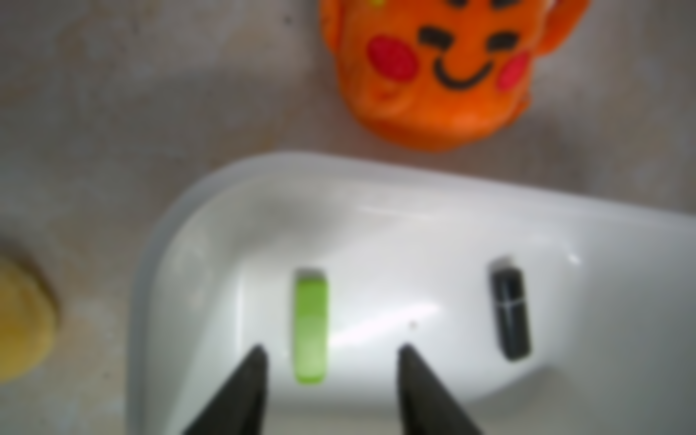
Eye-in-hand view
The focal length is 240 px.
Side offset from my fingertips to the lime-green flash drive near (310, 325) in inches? 0.7 to the left
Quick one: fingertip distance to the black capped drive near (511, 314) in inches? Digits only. 4.5
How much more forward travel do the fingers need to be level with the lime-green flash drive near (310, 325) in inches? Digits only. 1.3
